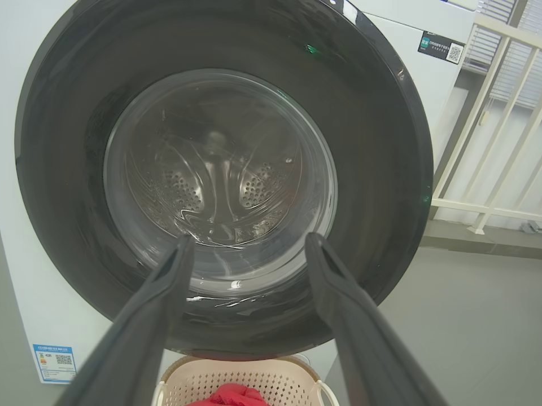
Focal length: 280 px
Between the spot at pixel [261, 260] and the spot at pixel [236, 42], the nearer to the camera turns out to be the spot at pixel [236, 42].
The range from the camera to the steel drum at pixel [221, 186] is 436 millimeters.
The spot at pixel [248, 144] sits 413 millimeters from the camera.
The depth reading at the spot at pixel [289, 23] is 292 millimeters.
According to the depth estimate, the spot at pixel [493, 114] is 1531 millimeters from the camera.
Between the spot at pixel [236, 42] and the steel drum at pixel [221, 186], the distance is 203 millimeters.
